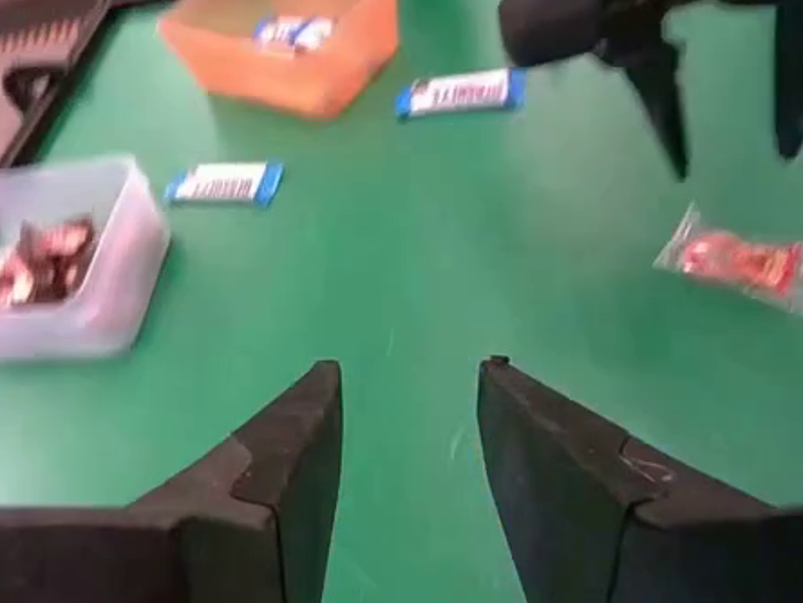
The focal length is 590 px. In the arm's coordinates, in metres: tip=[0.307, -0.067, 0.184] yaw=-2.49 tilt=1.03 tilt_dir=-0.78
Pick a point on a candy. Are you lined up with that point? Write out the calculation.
Candy: at (487, 89)
Where the gripper would land if it went straight down: (479, 586)
Offset right in the image ≈ 0.048 m
Offset up in the image ≈ 0.325 m
Image right, in the arm's axes = (cos(yaw), sin(yaw)) = (cos(-2.49), sin(-2.49)) = (-0.795, -0.606)
Image up, in the arm's axes = (-sin(yaw), cos(yaw)) = (0.606, -0.795)
Move = offset right × image right + offset up × image up = 0.048 × (-0.795, -0.606) + 0.325 × (0.606, -0.795) = (0.159, -0.287) m
New position = tip + move = (0.307, -0.067) + (0.159, -0.287) = (0.466, -0.354) m
Distance to move = √(0.159² + (-0.287)²) = 0.328 m
Lined up (within 0.02 m)? 0.328 ≥ 0.02, so no
